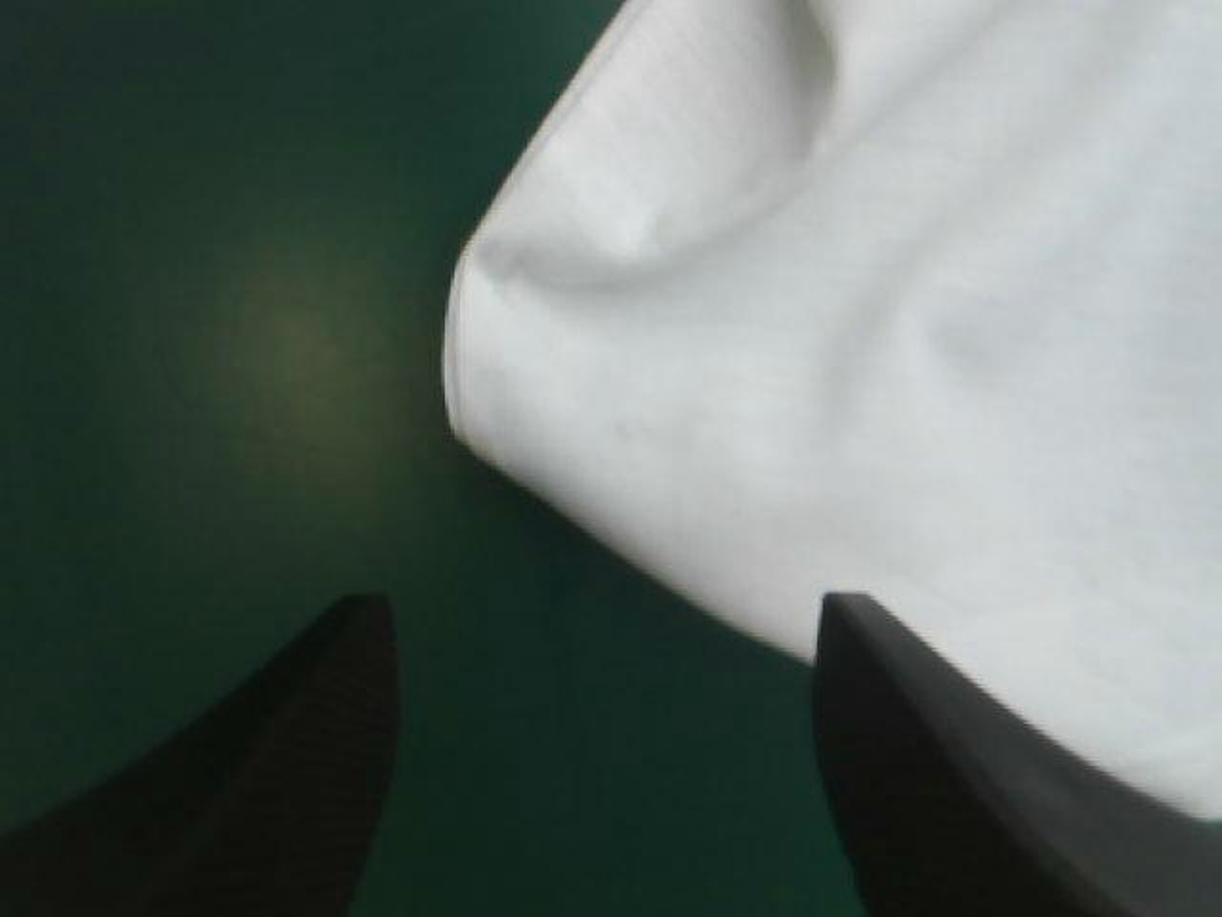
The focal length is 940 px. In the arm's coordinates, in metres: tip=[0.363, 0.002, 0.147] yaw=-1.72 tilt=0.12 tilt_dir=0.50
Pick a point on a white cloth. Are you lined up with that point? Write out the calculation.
White cloth: at (837, 300)
Going straight down, the gripper lands at: (632, 486)
Error right in the picture ≈ 0.038 m
Error up in the picture ≈ 0.034 m
Picture right, in the arm's axes = (cos(yaw), sin(yaw)) = (cos(-1.72), sin(-1.72)) = (-0.149, -0.989)
Picture up, in the arm's axes = (-sin(yaw), cos(yaw)) = (0.989, -0.149)
Move = error right · picture right + error up · picture up = 0.038 · (-0.149, -0.989) + 0.034 · (0.989, -0.149) = (0.028, -0.043) m
Target = tip + move = (0.363, 0.002) + (0.028, -0.043) = (0.391, -0.041) m
Distance to move = √(0.028² + (-0.043)²) = 0.051 m
Lined up (within 0.02 m)? 0.051 ≥ 0.02, so no
